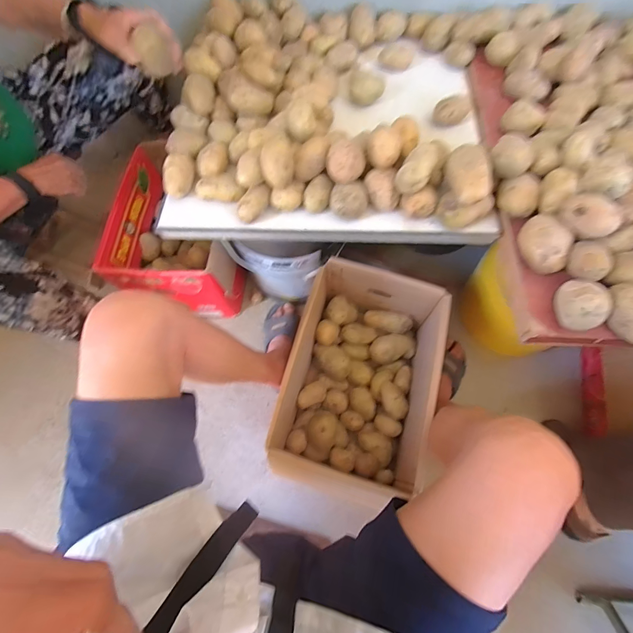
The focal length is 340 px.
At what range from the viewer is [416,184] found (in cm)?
52.3

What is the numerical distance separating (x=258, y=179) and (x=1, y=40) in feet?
2.249

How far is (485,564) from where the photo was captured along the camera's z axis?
318 millimetres

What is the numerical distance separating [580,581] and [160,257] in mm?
1215

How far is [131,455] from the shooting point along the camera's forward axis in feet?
1.372

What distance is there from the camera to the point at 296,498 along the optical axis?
2.532 ft

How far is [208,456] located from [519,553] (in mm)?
682

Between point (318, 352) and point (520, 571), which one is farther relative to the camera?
point (318, 352)

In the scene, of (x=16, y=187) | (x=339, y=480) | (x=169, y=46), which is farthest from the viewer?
(x=339, y=480)

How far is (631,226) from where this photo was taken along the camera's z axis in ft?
1.574

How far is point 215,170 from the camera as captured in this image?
60.1 centimetres

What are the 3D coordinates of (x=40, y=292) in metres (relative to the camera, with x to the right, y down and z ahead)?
(-0.502, -0.043, 0.611)

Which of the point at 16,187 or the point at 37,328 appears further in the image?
the point at 37,328

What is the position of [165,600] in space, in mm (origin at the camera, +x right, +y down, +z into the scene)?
(-156, 293, 346)

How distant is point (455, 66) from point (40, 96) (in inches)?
35.82

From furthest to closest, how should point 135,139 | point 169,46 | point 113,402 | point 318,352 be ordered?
point 135,139 > point 318,352 > point 169,46 > point 113,402

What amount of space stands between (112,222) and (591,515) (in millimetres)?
1191

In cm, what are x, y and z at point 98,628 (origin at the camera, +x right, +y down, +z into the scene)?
(-12.5, 17.9, 19.3)

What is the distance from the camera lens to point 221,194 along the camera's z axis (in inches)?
23.04

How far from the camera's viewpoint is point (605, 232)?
0.467m

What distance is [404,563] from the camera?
0.356 meters

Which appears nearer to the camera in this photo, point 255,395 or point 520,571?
point 520,571

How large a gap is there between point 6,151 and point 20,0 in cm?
26.2
